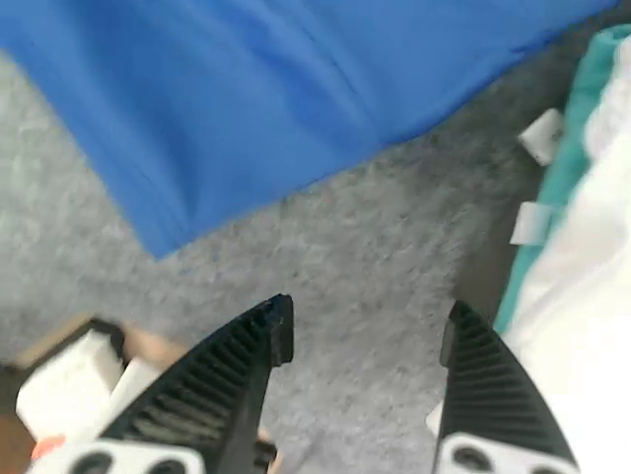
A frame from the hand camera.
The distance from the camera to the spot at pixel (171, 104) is 16.1 cm.
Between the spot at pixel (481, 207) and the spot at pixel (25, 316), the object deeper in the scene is the spot at pixel (25, 316).
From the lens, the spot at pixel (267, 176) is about 17.0 cm away.
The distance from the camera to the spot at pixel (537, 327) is 12.7 cm.
